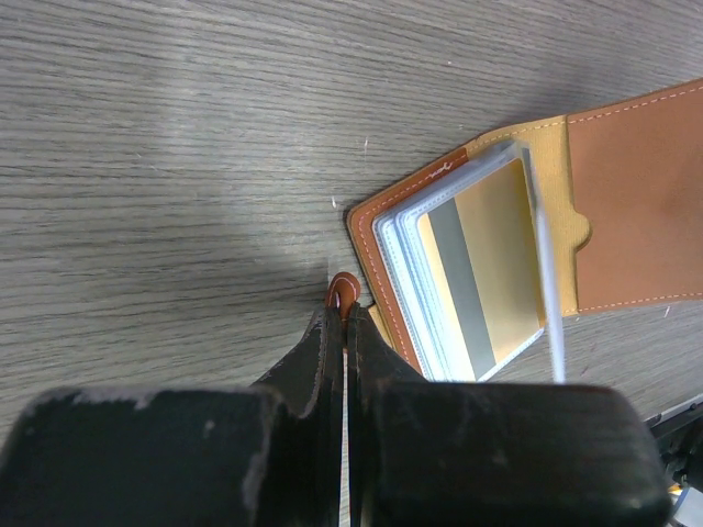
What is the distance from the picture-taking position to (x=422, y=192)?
15.6 centimetres

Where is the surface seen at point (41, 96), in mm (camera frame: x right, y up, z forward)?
(-74, 40, 101)

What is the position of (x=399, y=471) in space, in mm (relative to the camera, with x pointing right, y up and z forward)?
(3, -15, 31)

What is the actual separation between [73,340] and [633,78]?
26.3 centimetres

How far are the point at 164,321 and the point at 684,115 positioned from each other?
0.625ft

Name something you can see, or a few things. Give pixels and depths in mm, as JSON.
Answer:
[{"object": "credit cards", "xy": [483, 275], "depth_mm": 178}]

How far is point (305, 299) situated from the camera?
153mm

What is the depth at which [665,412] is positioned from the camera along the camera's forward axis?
356 millimetres

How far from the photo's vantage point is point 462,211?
0.162 metres

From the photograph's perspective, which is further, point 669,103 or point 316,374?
point 669,103

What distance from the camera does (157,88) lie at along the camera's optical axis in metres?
0.112

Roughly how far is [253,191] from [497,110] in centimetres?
10.6

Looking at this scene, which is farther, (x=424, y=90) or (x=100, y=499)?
(x=424, y=90)

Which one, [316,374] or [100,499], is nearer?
[100,499]

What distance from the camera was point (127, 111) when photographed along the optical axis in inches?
4.35

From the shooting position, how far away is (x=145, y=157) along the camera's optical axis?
11.5 centimetres

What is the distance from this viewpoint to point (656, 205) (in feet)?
0.562

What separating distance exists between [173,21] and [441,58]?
3.54 inches
